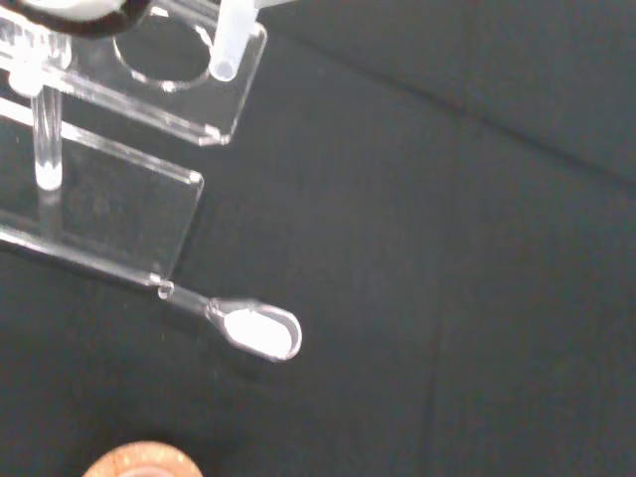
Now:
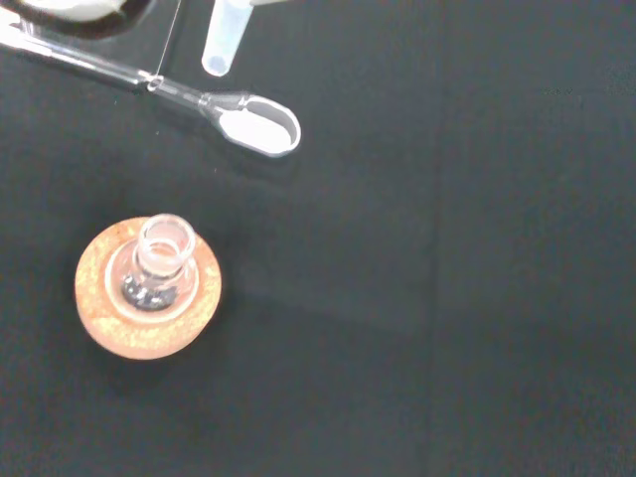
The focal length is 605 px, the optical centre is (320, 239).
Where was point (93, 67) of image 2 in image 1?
[107, 269]
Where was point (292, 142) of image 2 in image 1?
[293, 345]
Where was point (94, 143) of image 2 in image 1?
[100, 351]
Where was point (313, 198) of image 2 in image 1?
[310, 402]
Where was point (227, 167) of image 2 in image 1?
[227, 371]
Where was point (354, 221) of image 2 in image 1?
[349, 426]
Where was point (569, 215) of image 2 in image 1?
[562, 412]
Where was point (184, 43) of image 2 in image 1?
[196, 240]
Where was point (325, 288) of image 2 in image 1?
out of view
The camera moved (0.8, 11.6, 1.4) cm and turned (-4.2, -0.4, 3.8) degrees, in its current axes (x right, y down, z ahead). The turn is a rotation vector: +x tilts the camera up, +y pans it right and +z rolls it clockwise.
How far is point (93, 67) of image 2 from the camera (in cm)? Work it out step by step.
Same point in image 1: (107, 269)
Lens distortion: small
Without the rotation = (107, 269) rotated by (4.2, 0.4, -3.8) degrees = (113, 238)
Parallax in y = 238 - 67 = 171 px
Pixels from centre = 238 - 239 = -1 px
Depth = (focal length · move down - pixels from centre · move ahead) / parallax = (605 · 11.6 - (-1) · 1.4) / 171 = (7018 - (-1.4)) / 171 = 7019.4 / 171 = 41.0 cm
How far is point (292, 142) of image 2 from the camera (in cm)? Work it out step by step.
Same point in image 1: (293, 345)
Lens distortion: small
Without the rotation = (293, 345) rotated by (4.2, 0.4, -3.8) degrees = (303, 301)
Parallax in y = 301 - 142 = 159 px
Pixels from centre = 301 - 239 = 62 px
Depth = (focal length · move down - pixels from centre · move ahead) / parallax = (605 · 11.6 - 62 · 1.4) / 159 = (7018 - 86.8) / 159 = 6931.2 / 159 = 43.6 cm
